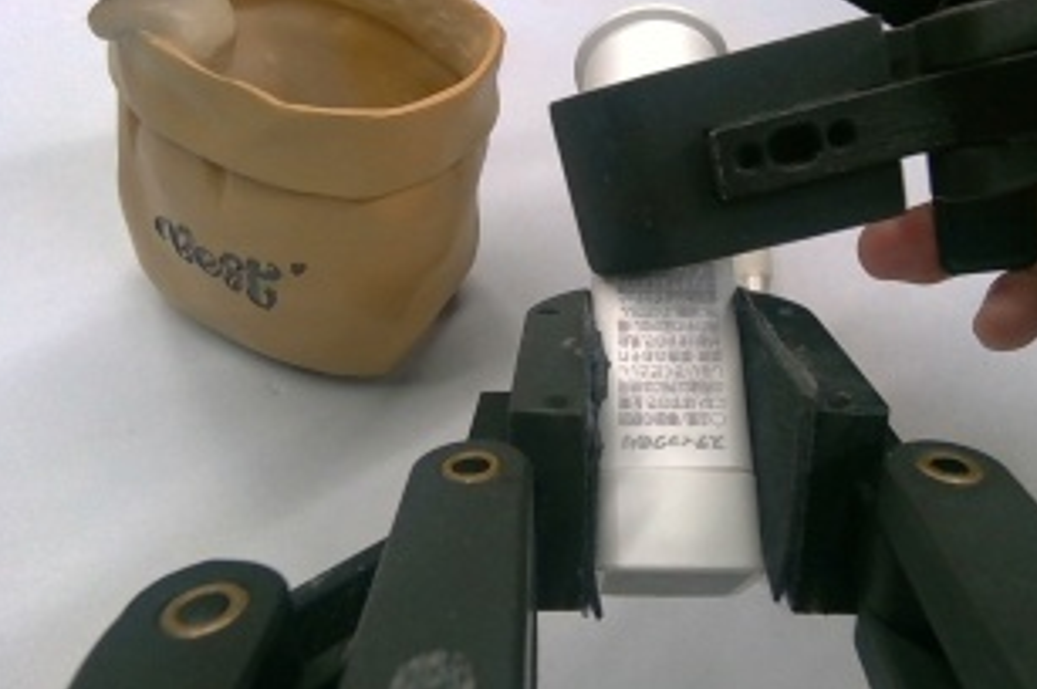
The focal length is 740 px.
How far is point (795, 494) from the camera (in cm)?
7.4
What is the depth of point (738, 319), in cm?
9.1
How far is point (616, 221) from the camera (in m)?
0.092
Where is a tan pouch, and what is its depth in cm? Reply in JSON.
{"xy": [302, 150], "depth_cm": 13.3}
